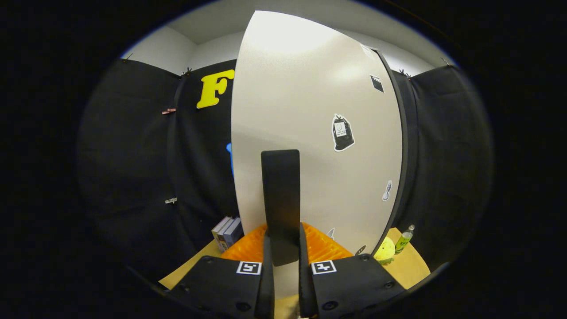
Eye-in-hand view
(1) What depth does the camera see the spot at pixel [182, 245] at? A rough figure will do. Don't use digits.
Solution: seven hundred thirty-one millimetres
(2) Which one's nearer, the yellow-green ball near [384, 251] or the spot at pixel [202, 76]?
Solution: the yellow-green ball near [384, 251]
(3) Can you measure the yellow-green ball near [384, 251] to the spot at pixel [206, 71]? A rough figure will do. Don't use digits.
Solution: one thousand six hundred ninety-six millimetres
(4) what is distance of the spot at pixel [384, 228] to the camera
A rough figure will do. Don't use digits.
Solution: two hundred eighty-four millimetres
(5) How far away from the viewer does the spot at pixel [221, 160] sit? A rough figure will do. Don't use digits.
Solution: eight hundred twenty-eight millimetres
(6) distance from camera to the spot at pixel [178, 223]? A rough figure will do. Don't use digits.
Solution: seven hundred seventy millimetres
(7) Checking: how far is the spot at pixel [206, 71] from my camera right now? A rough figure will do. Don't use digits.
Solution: seven hundred sixty-one millimetres
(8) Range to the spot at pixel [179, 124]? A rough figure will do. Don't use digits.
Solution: seven hundred ninety-three millimetres
